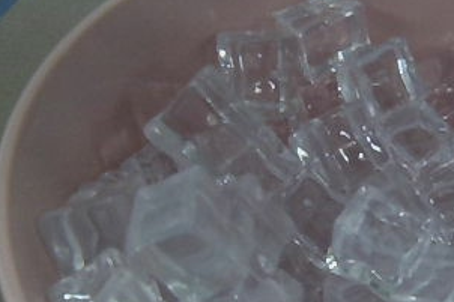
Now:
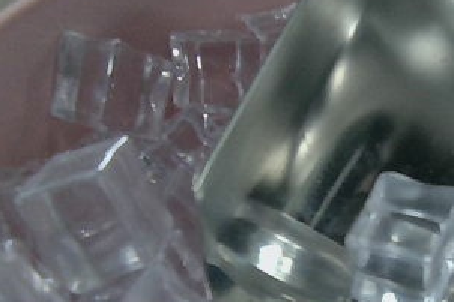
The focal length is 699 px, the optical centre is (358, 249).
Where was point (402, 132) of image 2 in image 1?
moved
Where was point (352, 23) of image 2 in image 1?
moved
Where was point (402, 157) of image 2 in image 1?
moved
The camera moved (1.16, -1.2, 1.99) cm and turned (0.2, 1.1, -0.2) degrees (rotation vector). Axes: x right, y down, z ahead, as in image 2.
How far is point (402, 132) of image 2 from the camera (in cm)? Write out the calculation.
In image 1: it moved, so can't triangulate
Estimated depth ≈ 18.5 cm
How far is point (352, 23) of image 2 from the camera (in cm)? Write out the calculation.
In image 1: it moved, so can't triangulate
Estimated depth ≈ 18.7 cm
